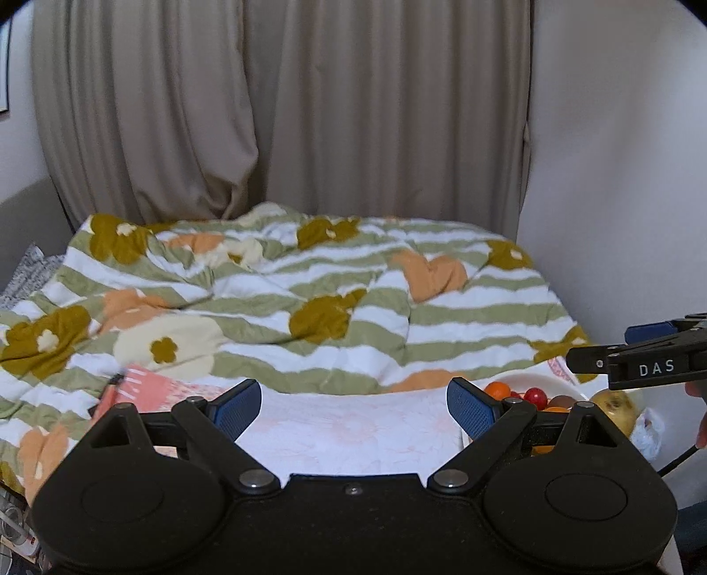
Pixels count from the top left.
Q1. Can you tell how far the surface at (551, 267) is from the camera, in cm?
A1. 109.0

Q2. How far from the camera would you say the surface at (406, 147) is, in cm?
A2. 122.2

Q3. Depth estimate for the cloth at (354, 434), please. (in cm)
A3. 35.3

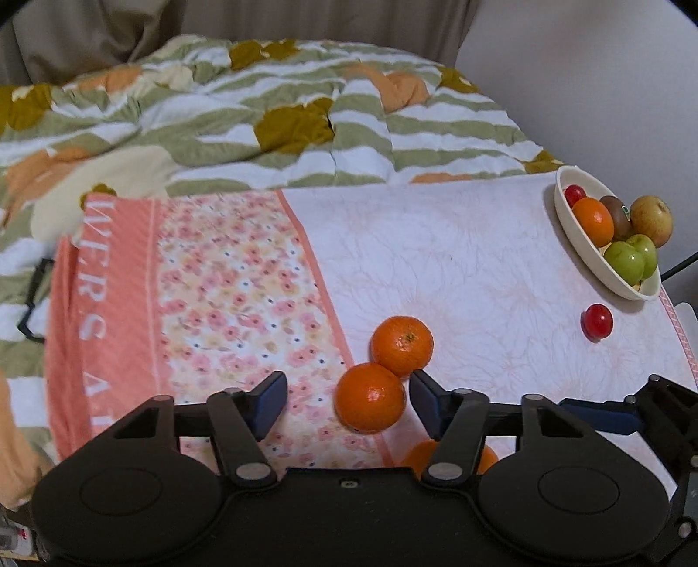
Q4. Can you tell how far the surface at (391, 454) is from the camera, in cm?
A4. 17.0

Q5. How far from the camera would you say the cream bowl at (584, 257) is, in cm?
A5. 27.1

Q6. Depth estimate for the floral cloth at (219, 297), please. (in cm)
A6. 19.3

